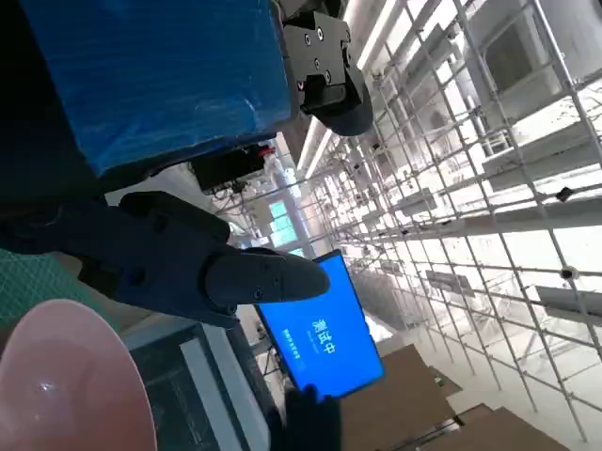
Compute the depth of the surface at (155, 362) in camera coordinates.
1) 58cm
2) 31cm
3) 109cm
3) 109cm
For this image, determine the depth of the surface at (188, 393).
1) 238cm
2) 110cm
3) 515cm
2) 110cm
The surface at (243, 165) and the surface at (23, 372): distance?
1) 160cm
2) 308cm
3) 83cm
1) 160cm
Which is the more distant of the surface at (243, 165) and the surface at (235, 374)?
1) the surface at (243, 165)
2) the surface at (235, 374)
1) the surface at (243, 165)
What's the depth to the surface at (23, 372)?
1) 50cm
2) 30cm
2) 30cm
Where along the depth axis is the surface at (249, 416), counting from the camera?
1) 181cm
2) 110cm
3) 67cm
2) 110cm
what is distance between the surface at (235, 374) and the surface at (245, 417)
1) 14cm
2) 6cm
1) 14cm
